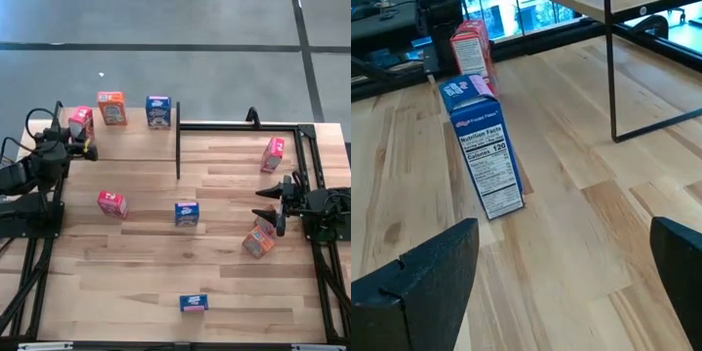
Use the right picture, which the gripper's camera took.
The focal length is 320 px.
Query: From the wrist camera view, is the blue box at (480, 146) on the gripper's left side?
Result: yes
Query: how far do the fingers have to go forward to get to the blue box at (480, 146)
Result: Only counting the approach direction, the blue box at (480, 146) is forward of the fingertip plane by 163 mm.
